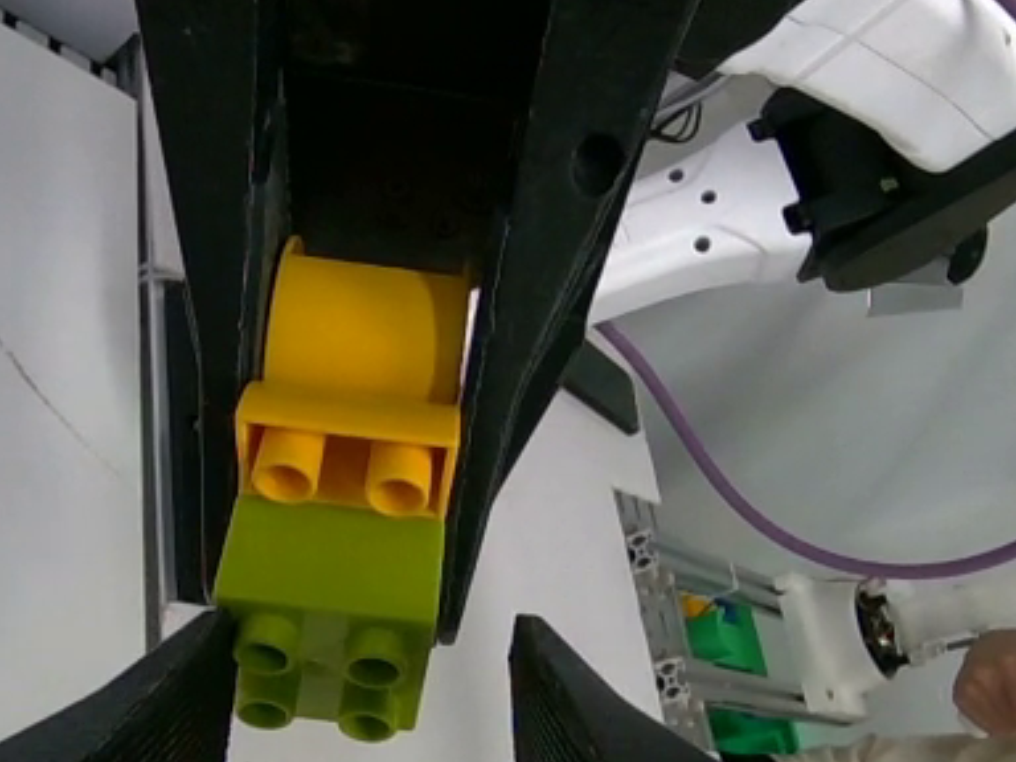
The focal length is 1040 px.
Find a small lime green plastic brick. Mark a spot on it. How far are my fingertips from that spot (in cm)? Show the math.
Where the fingertips would meet: pixel (367, 629), depth ≈ 14.9 cm
Small lime green plastic brick: pixel (326, 586), depth ≈ 14.2 cm
Ahead = object depth − fingertip depth = 14.2 − 14.9 = -0.7 cm
Right of the fingertips ≈ -0.5 cm
Down from the fingertips ≈ -0.7 cm
Total distance = √(ahead² + right² + down²) = √((-0.7)² + (-0.5)² + (-0.7)²) = 1.1 cm
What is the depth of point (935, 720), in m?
1.15
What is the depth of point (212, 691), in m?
0.14
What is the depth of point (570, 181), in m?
0.15
